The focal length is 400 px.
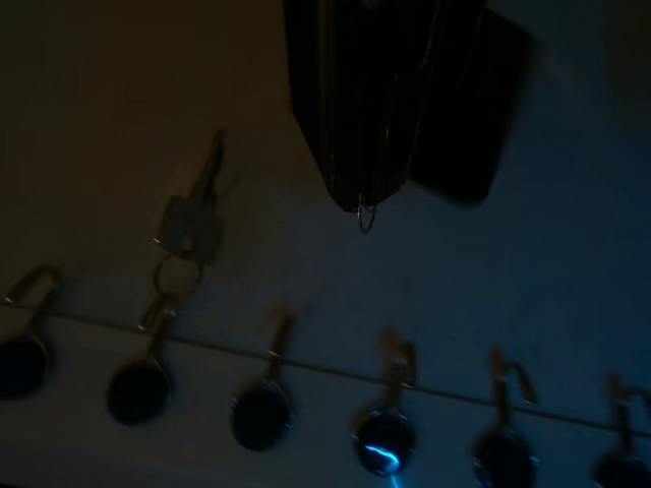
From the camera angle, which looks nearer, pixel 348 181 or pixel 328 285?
pixel 348 181

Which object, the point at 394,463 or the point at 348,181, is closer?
the point at 348,181

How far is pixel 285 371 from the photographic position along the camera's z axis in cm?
14.5

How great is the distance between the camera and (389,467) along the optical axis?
14.5cm

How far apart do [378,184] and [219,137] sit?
0.070m

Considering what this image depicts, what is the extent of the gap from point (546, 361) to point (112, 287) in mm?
161

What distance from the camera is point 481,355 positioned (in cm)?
15.1

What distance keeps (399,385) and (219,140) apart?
4.22 inches

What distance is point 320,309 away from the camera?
0.147 metres

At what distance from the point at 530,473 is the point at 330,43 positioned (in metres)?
0.156

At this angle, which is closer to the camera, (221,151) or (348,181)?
(348,181)

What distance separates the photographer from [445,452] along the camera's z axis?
0.147m

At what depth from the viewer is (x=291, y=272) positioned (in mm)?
145

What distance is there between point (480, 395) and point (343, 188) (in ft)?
0.351

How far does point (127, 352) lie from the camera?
5.53 inches

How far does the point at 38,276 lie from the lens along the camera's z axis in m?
0.139

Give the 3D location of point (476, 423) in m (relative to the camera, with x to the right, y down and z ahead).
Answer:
(0.056, 0.064, 0.149)

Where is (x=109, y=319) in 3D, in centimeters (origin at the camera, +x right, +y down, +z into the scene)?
(-7.5, 2.4, 14.0)

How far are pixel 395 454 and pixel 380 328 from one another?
4.6 centimetres

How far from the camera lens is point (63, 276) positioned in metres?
0.139

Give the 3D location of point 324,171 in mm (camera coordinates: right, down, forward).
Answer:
(0, -17, 83)
